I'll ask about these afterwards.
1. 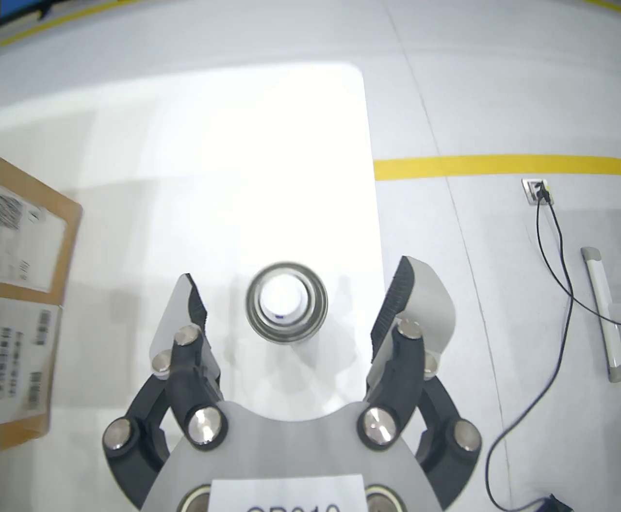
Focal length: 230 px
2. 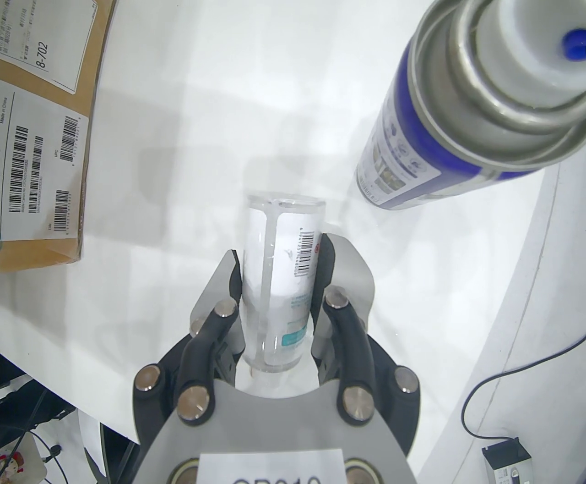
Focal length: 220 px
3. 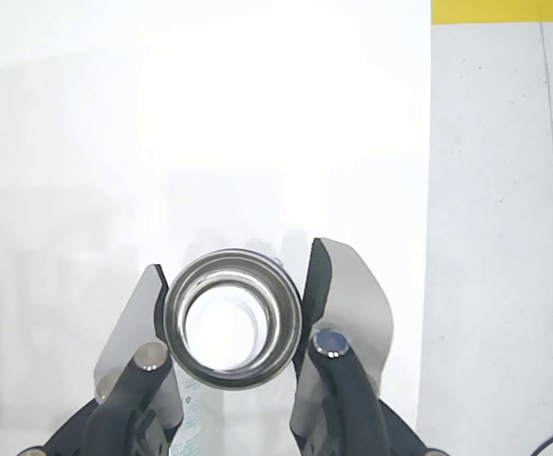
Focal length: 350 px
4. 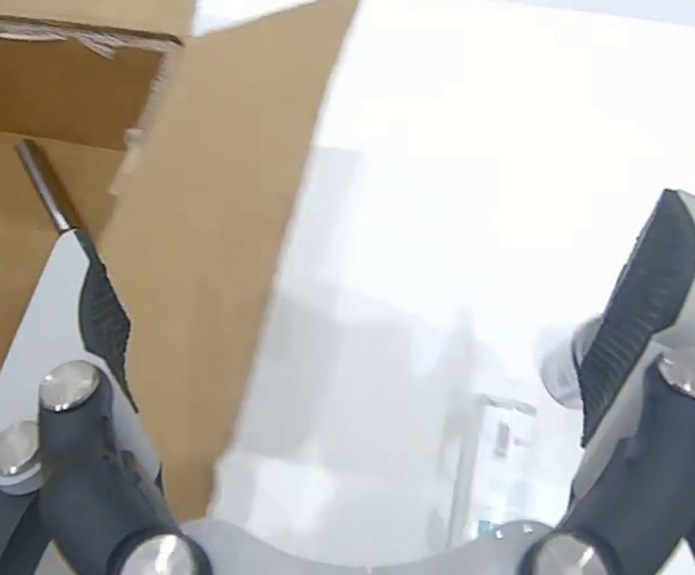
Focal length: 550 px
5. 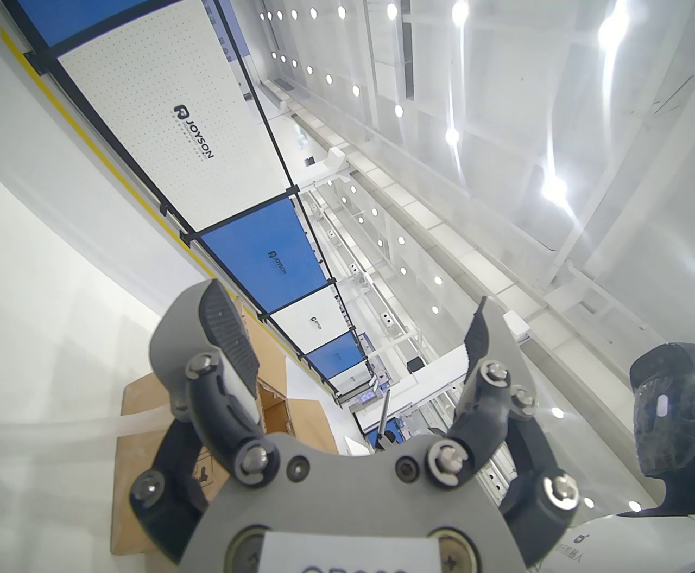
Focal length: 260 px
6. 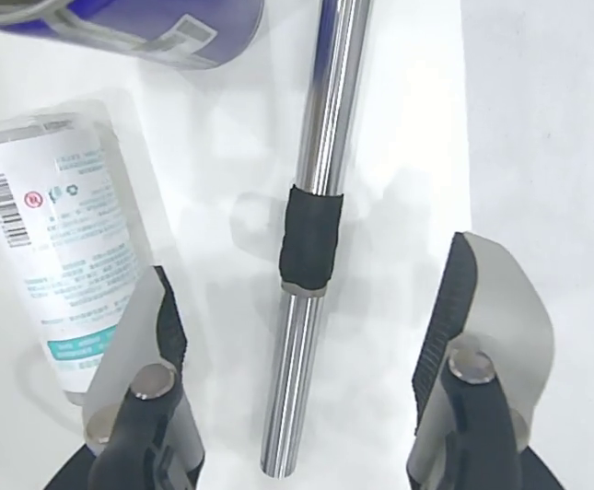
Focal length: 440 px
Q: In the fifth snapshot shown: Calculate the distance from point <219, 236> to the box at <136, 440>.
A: 238.5 cm.
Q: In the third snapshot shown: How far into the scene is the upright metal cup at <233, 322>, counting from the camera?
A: 9.3 cm.
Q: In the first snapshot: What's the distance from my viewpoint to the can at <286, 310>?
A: 11.6 cm.
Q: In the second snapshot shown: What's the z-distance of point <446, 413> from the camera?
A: 14.0 cm.
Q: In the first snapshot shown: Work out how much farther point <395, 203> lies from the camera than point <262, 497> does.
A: 82.7 cm.
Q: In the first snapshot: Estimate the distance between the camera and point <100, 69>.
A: 121.1 cm.
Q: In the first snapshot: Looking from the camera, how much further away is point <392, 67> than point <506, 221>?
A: 26.7 cm.
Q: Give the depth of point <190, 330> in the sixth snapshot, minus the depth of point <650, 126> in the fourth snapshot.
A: -21.8 cm.
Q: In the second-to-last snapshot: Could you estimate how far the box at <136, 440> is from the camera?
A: 35.3 cm.
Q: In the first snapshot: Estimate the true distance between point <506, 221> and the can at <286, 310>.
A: 105.0 cm.
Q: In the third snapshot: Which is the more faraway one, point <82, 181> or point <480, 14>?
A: Point <480, 14>.
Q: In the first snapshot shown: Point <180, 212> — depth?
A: 24.4 cm.
